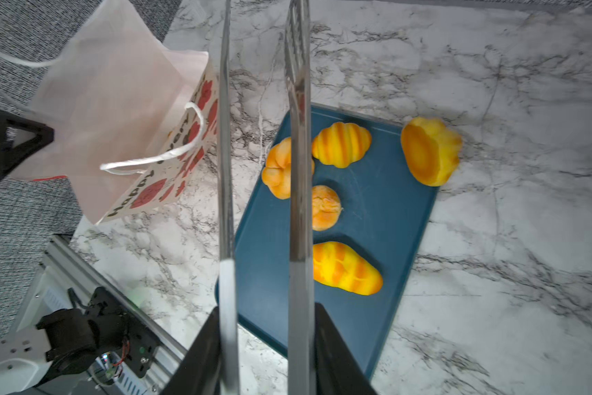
Prompt: What is the distance that the fingertips are from the blue tray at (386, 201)? (Unit: cm) Tell me briefly.
Response: Distance from the fingertips to the blue tray: 32.8 cm.

